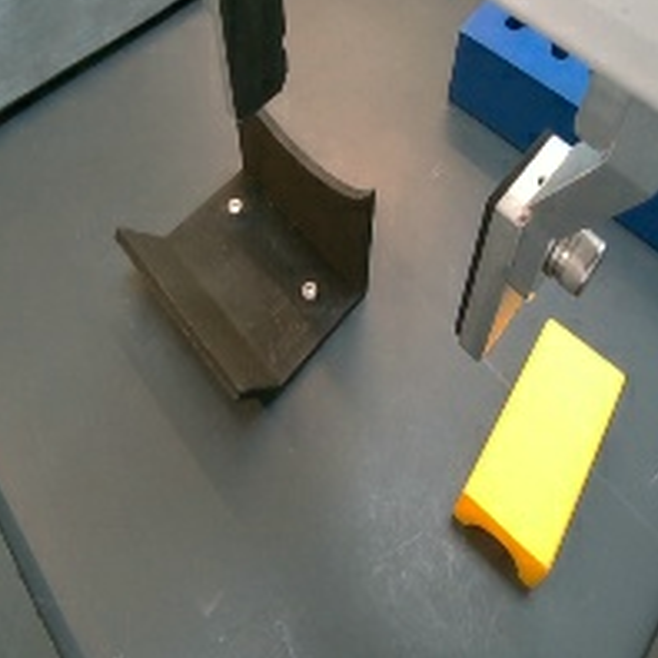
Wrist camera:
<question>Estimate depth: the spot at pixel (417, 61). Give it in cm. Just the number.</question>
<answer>44.0</answer>
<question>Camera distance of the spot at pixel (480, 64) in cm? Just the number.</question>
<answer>38.2</answer>
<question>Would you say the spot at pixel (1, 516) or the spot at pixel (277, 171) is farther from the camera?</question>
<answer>spot at pixel (277, 171)</answer>
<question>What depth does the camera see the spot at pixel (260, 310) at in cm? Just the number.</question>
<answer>33.1</answer>
